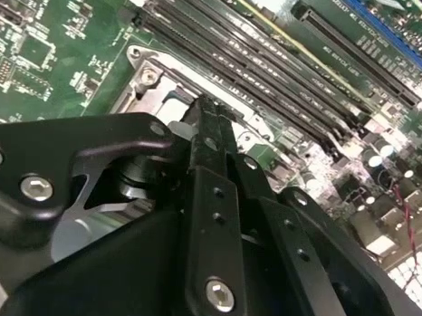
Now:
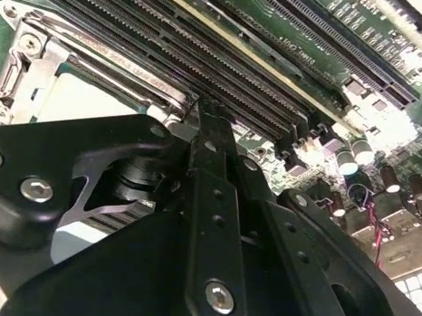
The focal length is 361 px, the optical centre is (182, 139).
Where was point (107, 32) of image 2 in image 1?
[207, 66]
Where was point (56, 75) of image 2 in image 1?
[164, 101]
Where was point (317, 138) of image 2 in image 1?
[356, 136]
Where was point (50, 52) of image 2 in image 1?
[162, 83]
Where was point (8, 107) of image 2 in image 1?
hidden
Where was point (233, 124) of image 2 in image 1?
[289, 133]
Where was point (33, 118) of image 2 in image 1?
hidden
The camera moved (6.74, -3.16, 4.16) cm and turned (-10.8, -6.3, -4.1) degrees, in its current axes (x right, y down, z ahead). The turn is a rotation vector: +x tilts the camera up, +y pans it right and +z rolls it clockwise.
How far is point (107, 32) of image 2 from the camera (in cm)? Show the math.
Same point in image 1: (207, 66)
Lens distortion: small
Corrected for the turn = (207, 66) rotated by (10.8, 6.3, 4.1) degrees = (258, -7)
Parallax in x = 258 - 107 = 151 px
Pixels from centre = 258 - 182 = 76 px
Depth = (focal length * move right - pixels from centre * move ahead) / parallax = (361 * 6.74 - 76 * 4.16) / 151 = (2433.14 - 316.16) / 151 = 2116.98 / 151 = 14.0 cm
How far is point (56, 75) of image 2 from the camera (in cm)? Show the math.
Same point in image 1: (164, 101)
Lens distortion: small
Corrected for the turn = (164, 101) rotated by (10.8, 6.3, 4.1) degrees = (209, 30)
Parallax in x = 209 - 56 = 153 px
Pixels from centre = 209 - 182 = 27 px
Depth = (focal length * move right - pixels from centre * move ahead) / parallax = (361 * 6.74 - 27 * 4.16) / 153 = (2433.14 - 112.32) / 153 = 2320.82 / 153 = 15.2 cm
